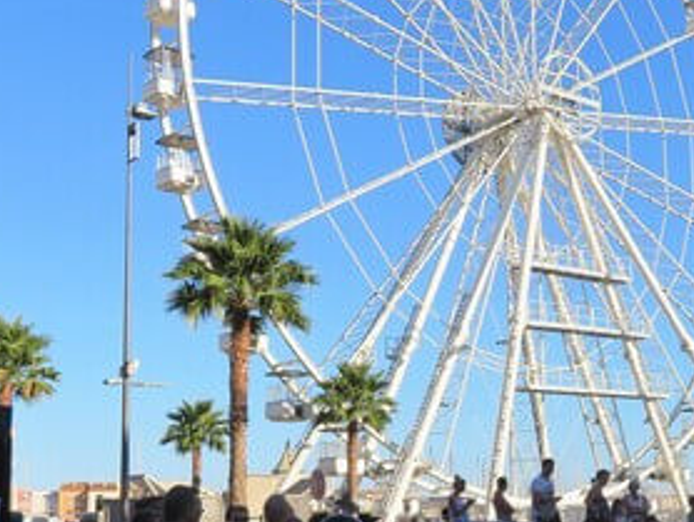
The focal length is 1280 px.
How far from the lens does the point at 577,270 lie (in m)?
32.5

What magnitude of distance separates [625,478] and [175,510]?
3472cm

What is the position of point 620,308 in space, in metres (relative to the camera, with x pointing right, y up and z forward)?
(7.42, -1.27, 34.33)

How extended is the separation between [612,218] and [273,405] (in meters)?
9.90

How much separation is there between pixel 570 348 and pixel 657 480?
276 inches

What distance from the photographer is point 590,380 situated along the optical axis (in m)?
36.3

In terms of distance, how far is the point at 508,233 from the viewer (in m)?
31.1

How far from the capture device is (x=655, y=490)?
140 feet

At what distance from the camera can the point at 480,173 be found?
1200 inches

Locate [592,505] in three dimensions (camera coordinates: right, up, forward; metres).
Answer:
(3.25, -3.24, 16.59)

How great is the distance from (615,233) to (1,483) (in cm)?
2451

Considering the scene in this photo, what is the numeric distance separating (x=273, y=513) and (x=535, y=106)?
23575mm

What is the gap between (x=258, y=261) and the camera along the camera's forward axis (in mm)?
29416

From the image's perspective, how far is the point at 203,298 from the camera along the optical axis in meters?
29.5

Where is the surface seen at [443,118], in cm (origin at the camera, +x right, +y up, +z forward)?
(224, 328, 2996)

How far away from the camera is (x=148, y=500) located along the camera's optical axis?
881 centimetres

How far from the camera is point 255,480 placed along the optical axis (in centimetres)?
4395

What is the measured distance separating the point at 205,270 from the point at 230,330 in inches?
57.3
